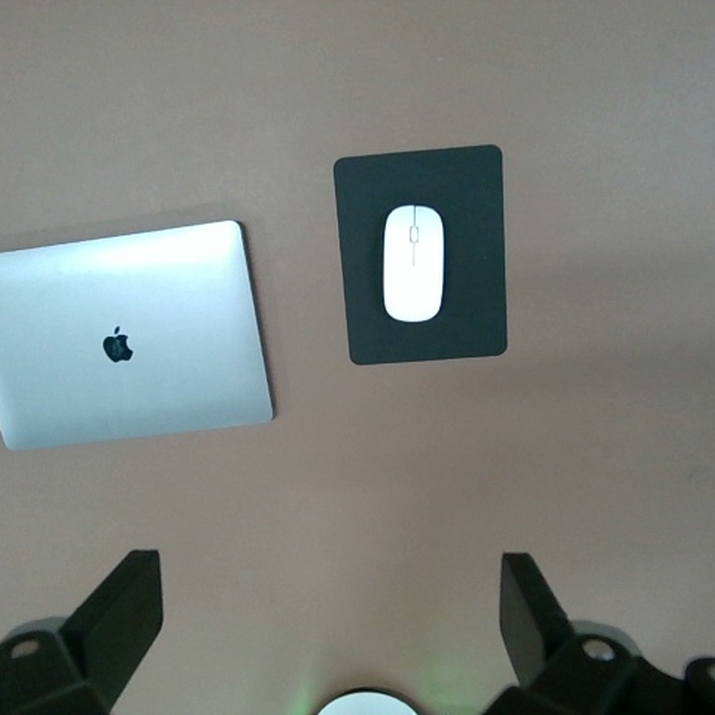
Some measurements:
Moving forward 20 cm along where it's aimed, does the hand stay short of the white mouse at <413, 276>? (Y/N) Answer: Y
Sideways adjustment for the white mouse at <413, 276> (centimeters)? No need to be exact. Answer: right 5 cm
